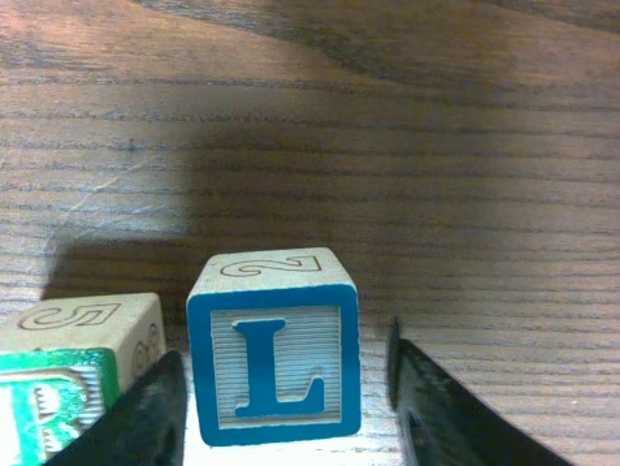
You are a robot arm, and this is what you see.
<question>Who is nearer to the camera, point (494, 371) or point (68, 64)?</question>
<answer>point (68, 64)</answer>
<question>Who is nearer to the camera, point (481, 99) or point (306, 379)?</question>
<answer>point (306, 379)</answer>
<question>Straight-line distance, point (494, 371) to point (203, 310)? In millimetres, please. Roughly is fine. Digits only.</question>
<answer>81</answer>
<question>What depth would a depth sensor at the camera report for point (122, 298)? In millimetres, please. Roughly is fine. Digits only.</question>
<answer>95</answer>
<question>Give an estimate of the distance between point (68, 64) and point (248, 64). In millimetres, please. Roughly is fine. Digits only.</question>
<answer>41</answer>
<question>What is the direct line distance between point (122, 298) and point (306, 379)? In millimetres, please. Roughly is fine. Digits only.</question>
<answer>47</answer>
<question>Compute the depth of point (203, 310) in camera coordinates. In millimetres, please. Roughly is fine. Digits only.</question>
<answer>77</answer>
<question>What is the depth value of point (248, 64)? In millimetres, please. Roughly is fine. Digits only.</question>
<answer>95</answer>
